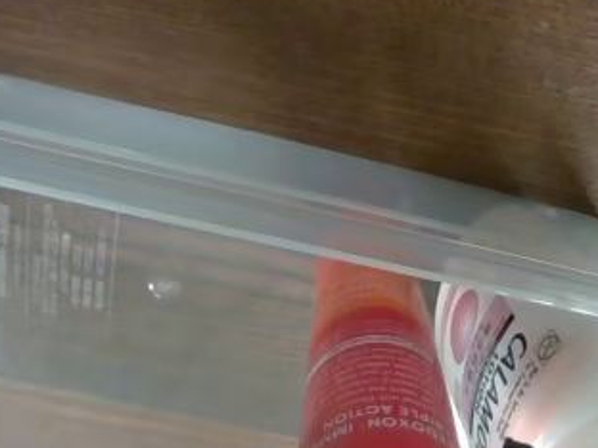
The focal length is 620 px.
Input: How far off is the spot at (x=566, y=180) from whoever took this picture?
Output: approximately 19.8 centimeters
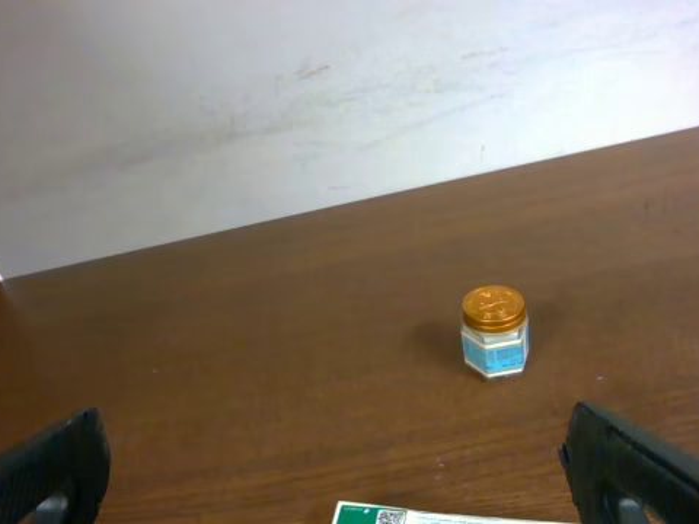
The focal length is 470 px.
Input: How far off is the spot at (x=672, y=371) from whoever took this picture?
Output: approximately 29.6 centimeters
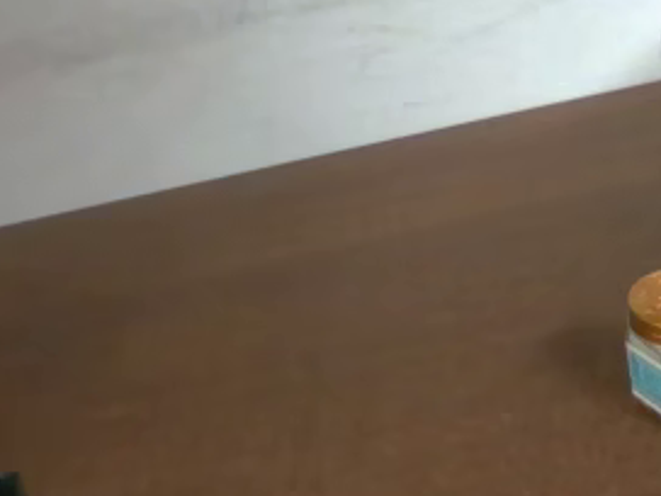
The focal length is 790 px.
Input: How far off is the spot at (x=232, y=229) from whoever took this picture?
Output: approximately 57.4 centimeters
